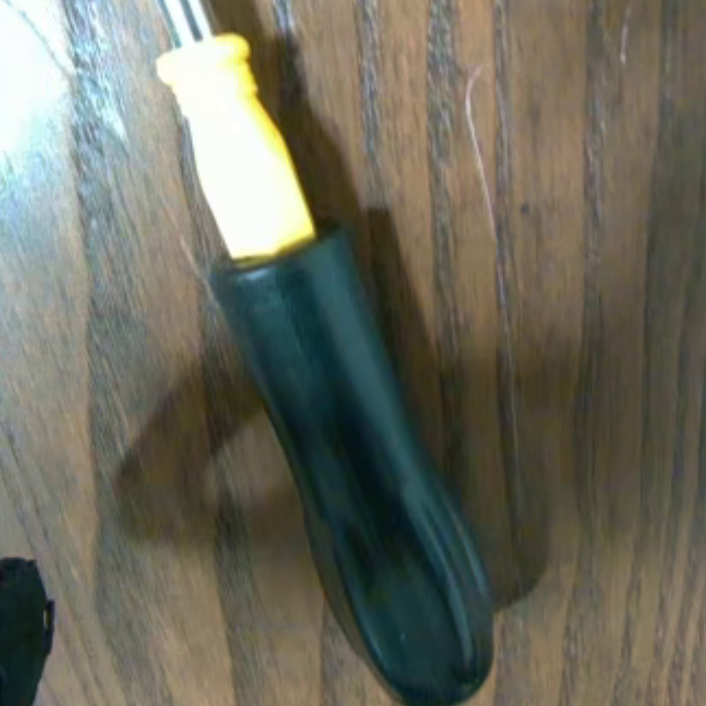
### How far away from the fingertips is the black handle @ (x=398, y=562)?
About 0.6 centimeters straight-line.

